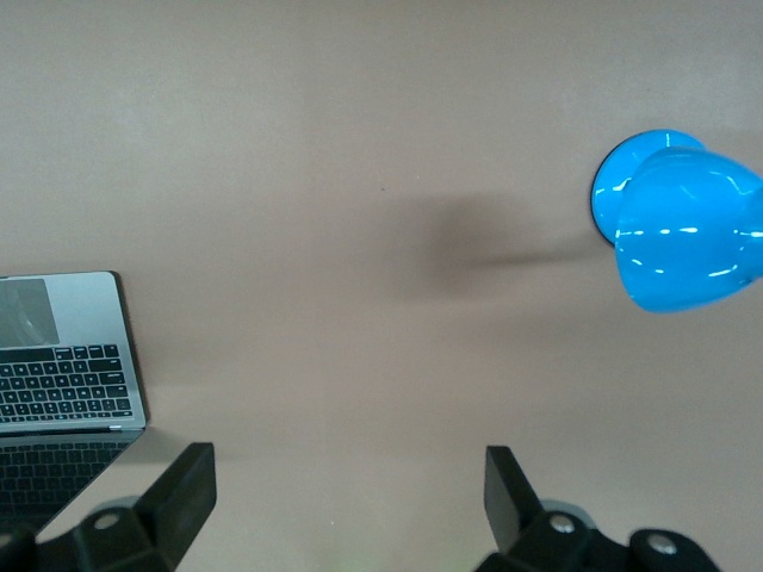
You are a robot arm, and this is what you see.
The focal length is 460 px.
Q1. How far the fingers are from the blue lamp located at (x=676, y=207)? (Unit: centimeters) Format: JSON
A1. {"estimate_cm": 26.8}

